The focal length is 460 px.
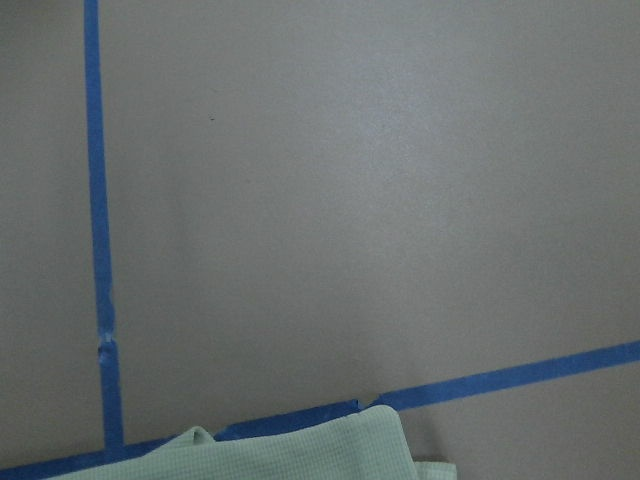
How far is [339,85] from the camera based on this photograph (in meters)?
0.300

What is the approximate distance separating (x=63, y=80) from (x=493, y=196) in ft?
0.937

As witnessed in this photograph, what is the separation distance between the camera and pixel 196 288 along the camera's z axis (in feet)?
0.849

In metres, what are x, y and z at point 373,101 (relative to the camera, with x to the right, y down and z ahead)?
(0.033, -0.088, 0.296)

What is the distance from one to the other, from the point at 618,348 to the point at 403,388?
4.62 inches

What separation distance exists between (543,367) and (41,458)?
262 millimetres

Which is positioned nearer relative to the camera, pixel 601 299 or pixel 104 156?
pixel 601 299

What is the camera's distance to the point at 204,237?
0.268 metres

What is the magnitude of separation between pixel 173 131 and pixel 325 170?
0.327 feet

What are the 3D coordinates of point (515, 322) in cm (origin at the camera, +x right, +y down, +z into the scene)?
(10.5, 4.5, 25.0)

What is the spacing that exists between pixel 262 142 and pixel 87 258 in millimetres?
123

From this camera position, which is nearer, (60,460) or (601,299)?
(60,460)

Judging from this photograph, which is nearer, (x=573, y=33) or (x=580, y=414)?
(x=580, y=414)

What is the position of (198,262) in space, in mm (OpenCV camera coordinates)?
(-70, 14, 264)

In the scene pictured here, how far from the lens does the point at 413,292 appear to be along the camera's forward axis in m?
0.256

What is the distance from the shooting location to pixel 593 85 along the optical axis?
0.297 metres

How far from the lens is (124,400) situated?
0.240 meters

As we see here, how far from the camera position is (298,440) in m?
0.232

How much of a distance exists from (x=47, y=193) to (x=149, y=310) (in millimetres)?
100

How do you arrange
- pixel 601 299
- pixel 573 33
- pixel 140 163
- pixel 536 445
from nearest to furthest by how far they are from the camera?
pixel 536 445 < pixel 601 299 < pixel 140 163 < pixel 573 33

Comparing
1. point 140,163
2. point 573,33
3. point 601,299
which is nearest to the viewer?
point 601,299

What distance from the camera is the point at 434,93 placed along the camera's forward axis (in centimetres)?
29.7

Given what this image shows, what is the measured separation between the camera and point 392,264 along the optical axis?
261 mm
